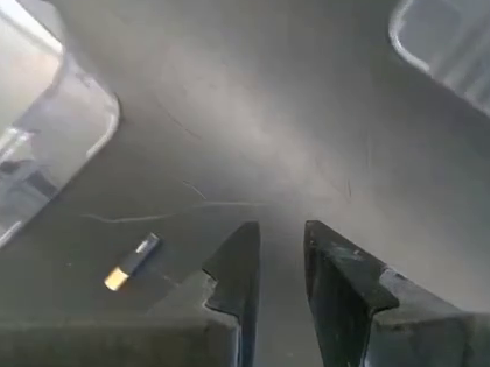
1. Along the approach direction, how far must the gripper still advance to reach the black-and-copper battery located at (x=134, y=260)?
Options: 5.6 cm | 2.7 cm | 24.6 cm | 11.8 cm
11.8 cm
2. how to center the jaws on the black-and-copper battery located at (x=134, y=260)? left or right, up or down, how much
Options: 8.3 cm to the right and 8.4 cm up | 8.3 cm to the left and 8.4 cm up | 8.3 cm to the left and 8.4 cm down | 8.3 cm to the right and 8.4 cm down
8.3 cm to the left and 8.4 cm down
